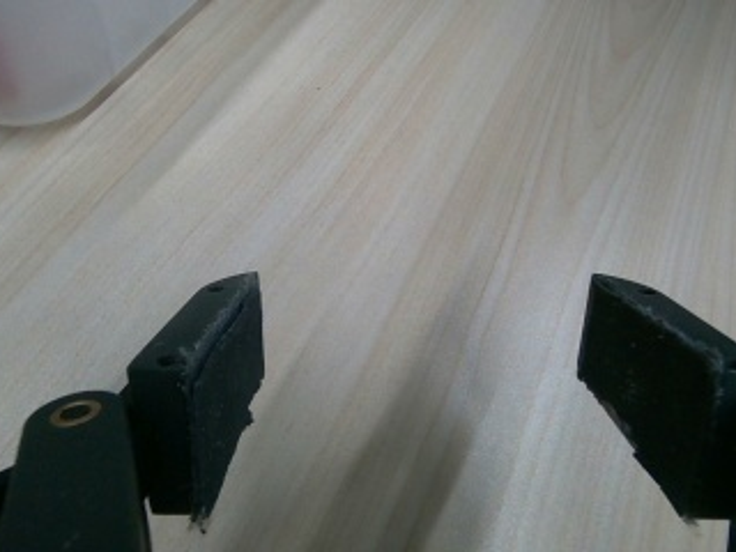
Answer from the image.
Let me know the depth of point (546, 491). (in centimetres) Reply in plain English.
Along the camera's viewing axis, point (546, 491) is 12.5 centimetres out.

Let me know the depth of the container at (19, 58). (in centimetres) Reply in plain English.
Along the camera's viewing axis, the container at (19, 58) is 11.2 centimetres out.

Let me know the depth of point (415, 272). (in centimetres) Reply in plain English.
Along the camera's viewing axis, point (415, 272) is 14.4 centimetres out.

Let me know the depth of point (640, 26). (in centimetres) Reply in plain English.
Along the camera's viewing axis, point (640, 26) is 21.1 centimetres out.

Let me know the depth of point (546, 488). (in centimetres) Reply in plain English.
Along the camera's viewing axis, point (546, 488) is 12.6 centimetres out.

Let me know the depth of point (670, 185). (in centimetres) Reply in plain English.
Along the camera's viewing axis, point (670, 185) is 17.6 centimetres out.

